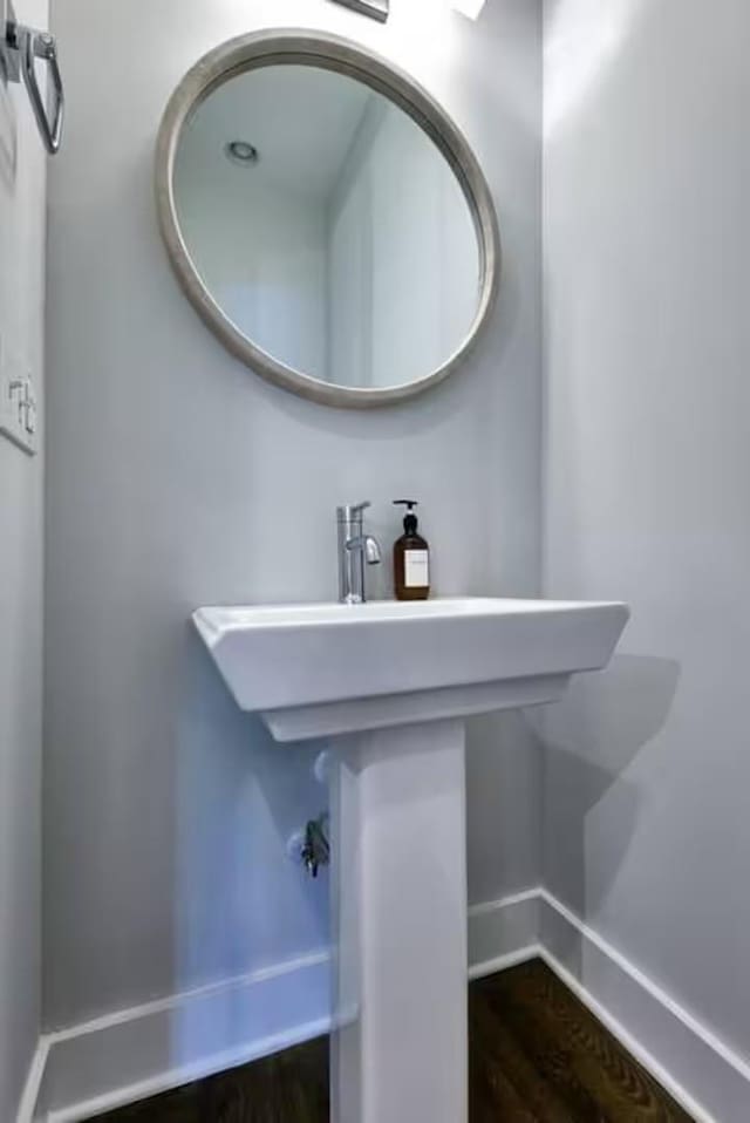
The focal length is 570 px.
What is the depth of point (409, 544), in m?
1.133
